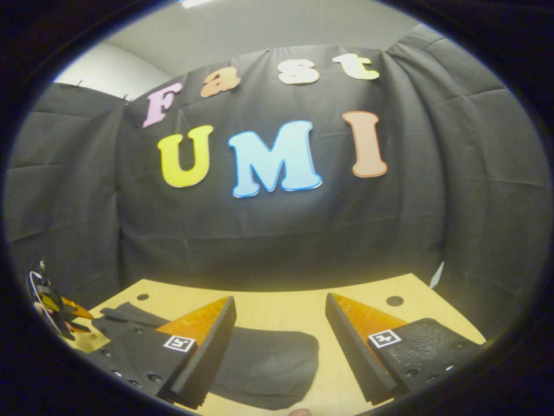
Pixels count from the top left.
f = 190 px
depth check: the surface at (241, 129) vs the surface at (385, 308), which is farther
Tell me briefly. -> The surface at (241, 129) is further away.
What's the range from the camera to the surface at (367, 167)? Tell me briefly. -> 24.3 inches.
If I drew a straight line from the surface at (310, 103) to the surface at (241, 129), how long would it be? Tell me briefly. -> approx 12.3 inches
